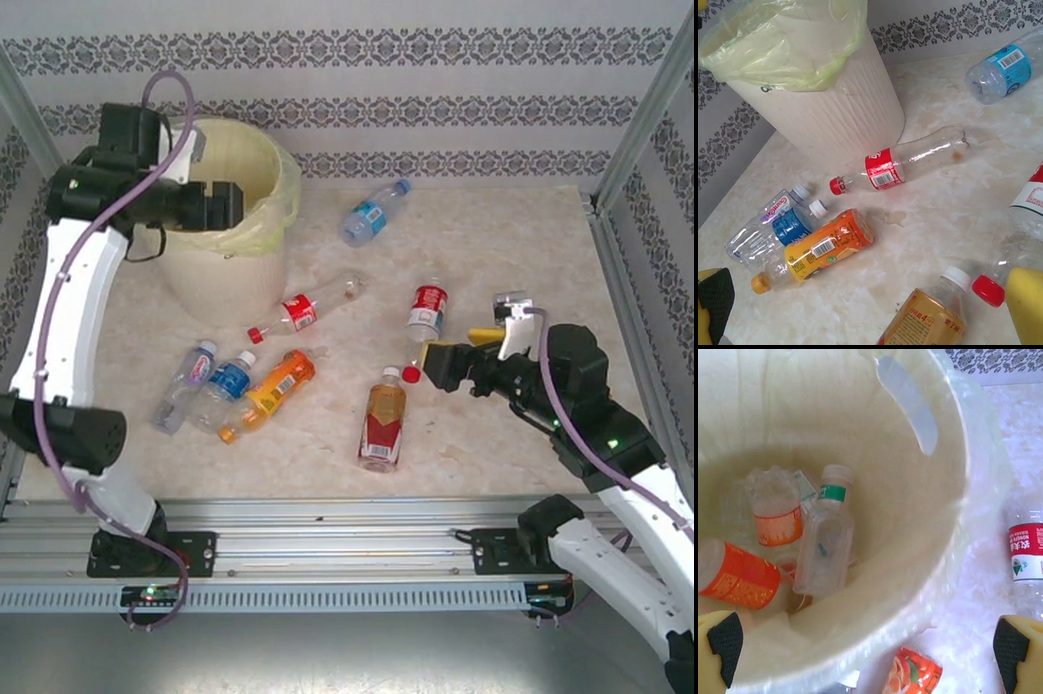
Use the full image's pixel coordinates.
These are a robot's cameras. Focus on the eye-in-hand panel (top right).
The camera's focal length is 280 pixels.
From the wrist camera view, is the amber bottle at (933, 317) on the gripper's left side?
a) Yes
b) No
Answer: b)
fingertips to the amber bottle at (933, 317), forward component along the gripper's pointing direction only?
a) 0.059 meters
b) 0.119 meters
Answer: b)
